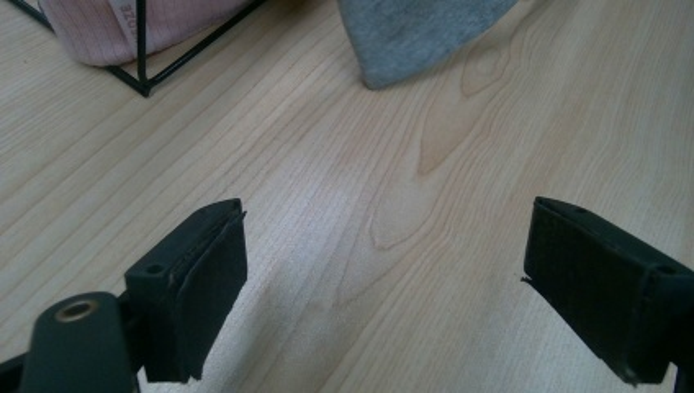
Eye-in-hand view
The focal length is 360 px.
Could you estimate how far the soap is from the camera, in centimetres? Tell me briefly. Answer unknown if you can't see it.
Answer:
unknown
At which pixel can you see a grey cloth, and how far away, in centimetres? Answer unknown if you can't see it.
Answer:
(408, 36), 17.3 cm
